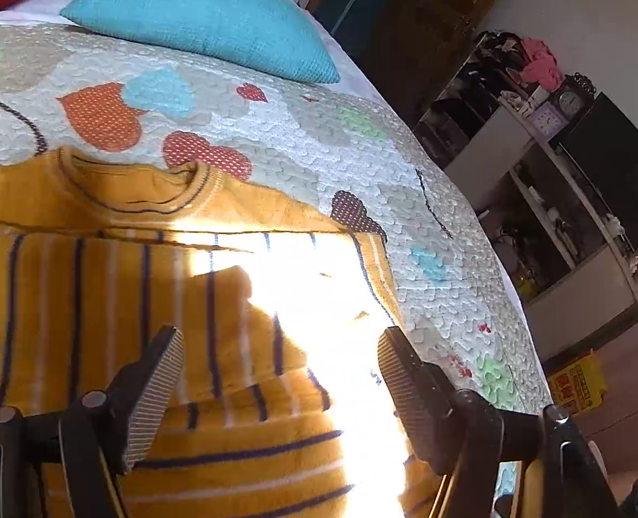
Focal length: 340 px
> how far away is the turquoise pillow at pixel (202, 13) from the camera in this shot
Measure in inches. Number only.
13.6
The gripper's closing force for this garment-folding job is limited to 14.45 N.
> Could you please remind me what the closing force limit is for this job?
The closing force limit is 14.45 N.
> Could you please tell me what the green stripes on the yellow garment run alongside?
The stripes are dark blue and whitish, not green.
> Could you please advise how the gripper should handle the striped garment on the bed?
Pinch the fabric gently and lift it slowly so it doesn't stretch or snag.
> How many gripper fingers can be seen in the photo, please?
There are two gripper fingers in view.
